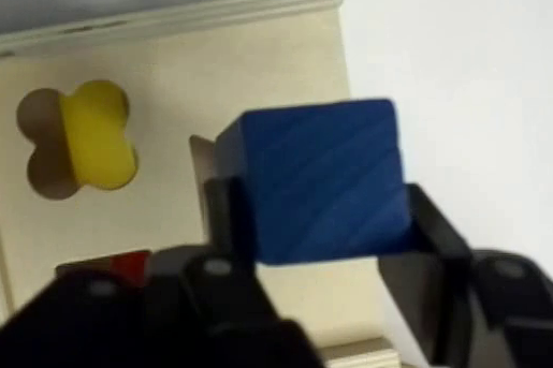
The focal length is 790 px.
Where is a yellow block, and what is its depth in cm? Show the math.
Position in the image: (97, 106)
Edges: (90, 82), (107, 188)
Apparent size = √((107 − 90)² + (188 − 82)²) = 107 px
Physical size ≈ 3.7 cm
Distance = focal length × physical size / apparent size = 790 × 3.7 / 107 = 27.3 cm
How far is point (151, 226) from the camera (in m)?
0.273
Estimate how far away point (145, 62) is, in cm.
26.6
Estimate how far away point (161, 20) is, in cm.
26.1
